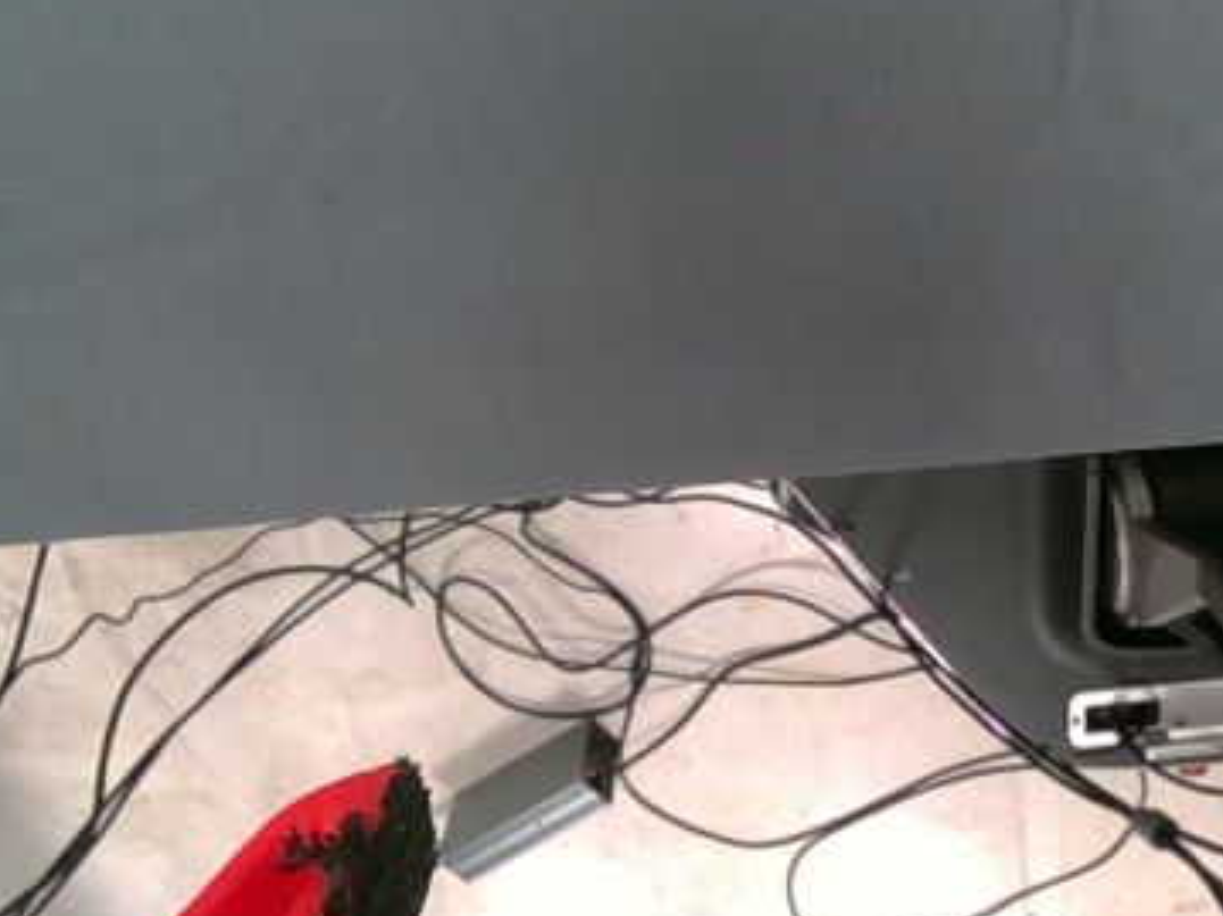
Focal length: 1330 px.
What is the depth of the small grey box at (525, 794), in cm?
150.8
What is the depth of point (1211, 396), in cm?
25.2
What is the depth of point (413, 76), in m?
0.21
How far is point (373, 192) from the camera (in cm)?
22.3
